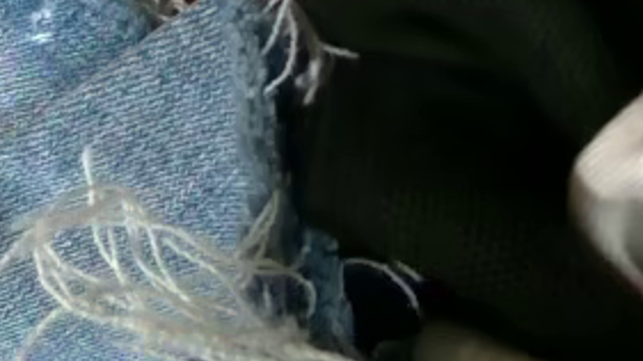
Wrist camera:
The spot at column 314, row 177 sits 0.087 meters from the camera.
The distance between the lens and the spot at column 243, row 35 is 0.089 meters.
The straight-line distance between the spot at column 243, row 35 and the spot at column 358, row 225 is 0.027 meters.
